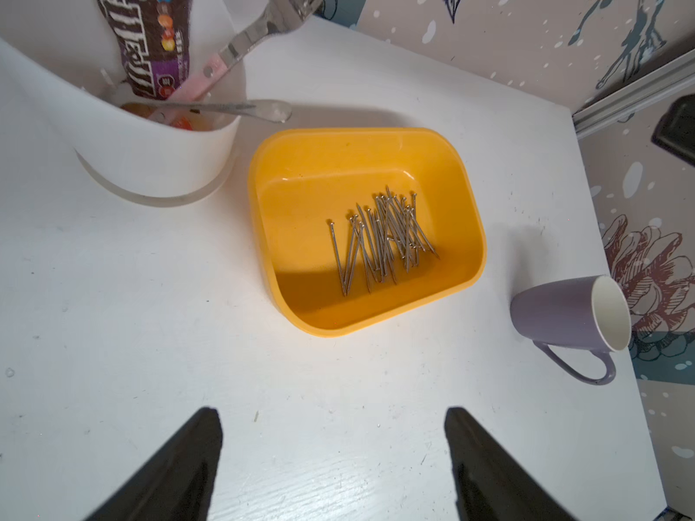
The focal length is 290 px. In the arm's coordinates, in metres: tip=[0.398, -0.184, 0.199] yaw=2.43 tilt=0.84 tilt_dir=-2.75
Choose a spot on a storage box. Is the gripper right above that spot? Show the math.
Storage box: pixel (310, 202)
Spot straight below the gripper: (242, 369)
Gap right in the image ≈ 0.057 m
Gap up in the image ≈ 0.155 m
Image right, in the arm's axes = (cos(yaw), sin(yaw)) = (cos(2.43), sin(2.43)) = (-0.757, 0.653)
Image up, in the arm's axes = (-sin(yaw), cos(yaw)) = (-0.653, -0.757)
Move = gap right × image right + gap up × image up = 0.057 × (-0.757, 0.653) + 0.155 × (-0.653, -0.757) = (-0.144, -0.080) m
New position = tip + move = (0.398, -0.184) + (-0.144, -0.080) = (0.254, -0.264) m
Distance to move = √((-0.144)² + (-0.080)²) = 0.165 m
Lined up (within 0.02 m)? 0.165 ≥ 0.02, so no
